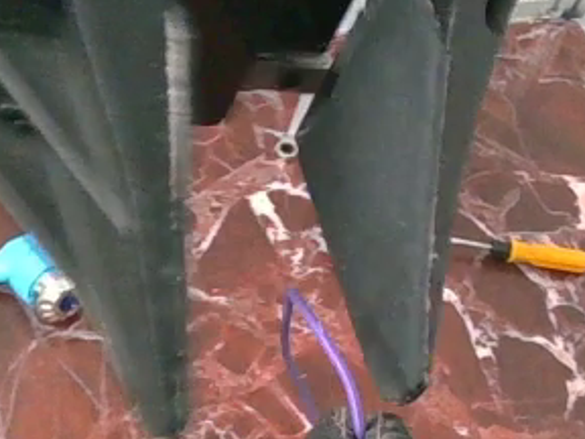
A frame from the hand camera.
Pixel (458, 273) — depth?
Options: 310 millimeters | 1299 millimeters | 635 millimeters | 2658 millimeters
635 millimeters
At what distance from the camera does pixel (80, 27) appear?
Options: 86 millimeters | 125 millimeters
125 millimeters
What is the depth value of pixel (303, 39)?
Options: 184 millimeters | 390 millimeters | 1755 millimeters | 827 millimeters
184 millimeters
